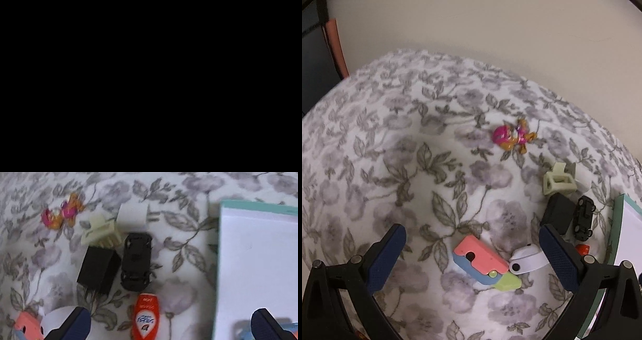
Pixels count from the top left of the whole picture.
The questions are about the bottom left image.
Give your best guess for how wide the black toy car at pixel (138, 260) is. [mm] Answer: Something like 35 millimetres.
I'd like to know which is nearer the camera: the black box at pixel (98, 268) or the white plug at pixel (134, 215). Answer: Closer: the black box
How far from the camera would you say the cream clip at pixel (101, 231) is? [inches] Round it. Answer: About 10 inches.
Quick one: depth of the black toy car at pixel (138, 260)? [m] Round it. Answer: It's about 0.22 metres away.
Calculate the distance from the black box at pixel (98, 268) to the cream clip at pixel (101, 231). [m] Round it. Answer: It's about 0.06 metres.
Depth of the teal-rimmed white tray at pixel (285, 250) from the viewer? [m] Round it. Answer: It's about 0.23 metres away.
